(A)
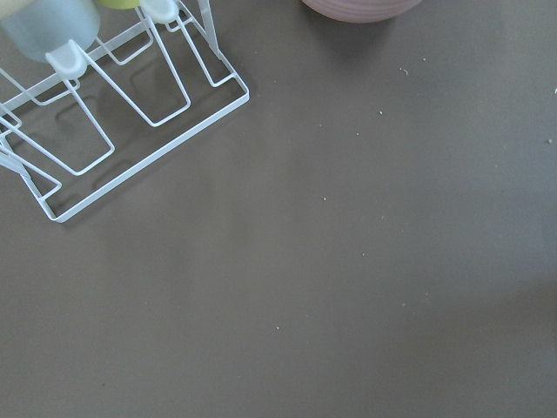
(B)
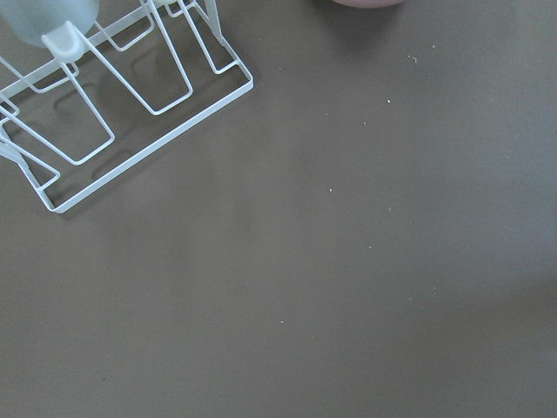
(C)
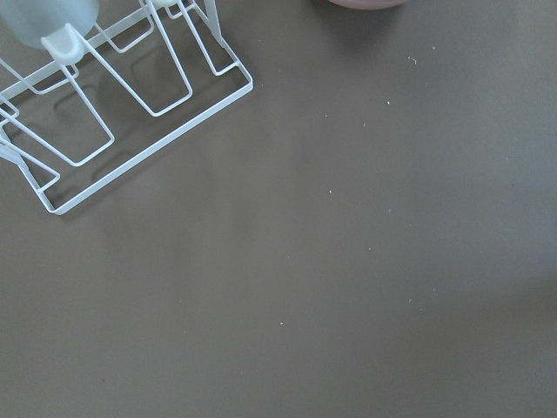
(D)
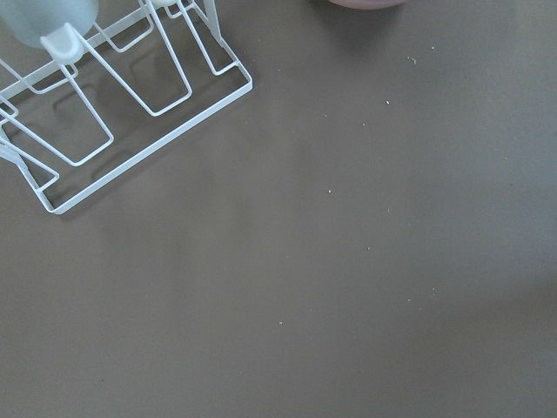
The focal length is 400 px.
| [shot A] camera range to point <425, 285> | 39 cm. |
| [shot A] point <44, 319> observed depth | 37 cm. |
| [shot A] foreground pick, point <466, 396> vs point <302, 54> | Point <466, 396>. |
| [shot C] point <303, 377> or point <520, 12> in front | Point <303, 377>. |
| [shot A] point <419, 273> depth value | 39 cm. |
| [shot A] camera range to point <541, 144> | 42 cm. |
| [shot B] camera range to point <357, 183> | 40 cm. |
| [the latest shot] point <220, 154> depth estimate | 40 cm. |
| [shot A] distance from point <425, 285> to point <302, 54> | 27 cm. |
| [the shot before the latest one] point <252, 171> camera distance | 39 cm. |
